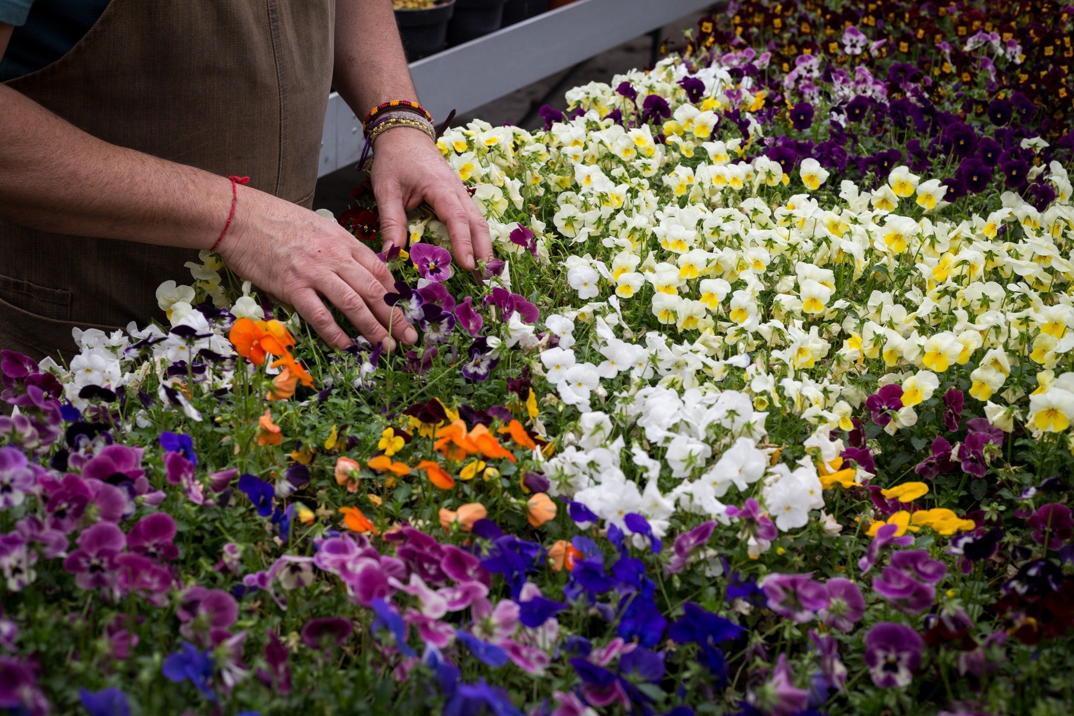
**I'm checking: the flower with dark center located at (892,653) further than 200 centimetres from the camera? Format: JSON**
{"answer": false}

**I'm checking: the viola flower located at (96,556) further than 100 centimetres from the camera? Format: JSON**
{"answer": false}

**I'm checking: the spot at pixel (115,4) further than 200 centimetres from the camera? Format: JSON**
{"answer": false}

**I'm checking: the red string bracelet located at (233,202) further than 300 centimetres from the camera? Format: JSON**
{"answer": false}

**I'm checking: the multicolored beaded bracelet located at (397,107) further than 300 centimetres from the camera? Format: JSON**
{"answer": false}

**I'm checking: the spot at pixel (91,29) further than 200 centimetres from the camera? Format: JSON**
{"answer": false}

